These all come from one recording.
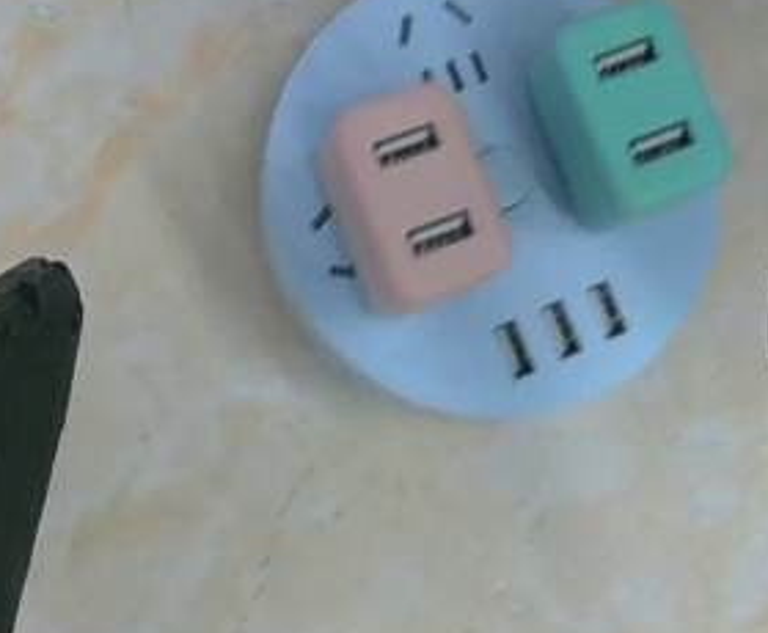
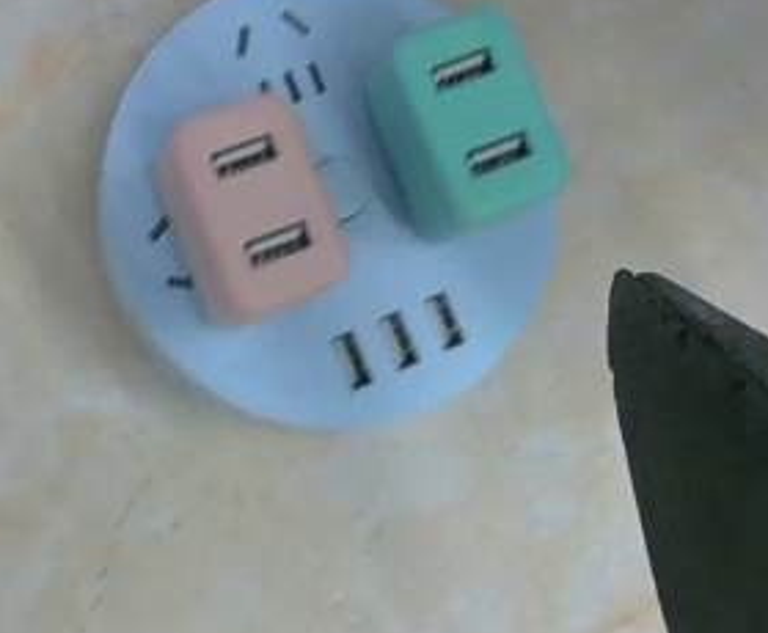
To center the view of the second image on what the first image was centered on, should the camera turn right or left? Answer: left
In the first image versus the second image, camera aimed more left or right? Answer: left
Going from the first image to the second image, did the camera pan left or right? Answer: right
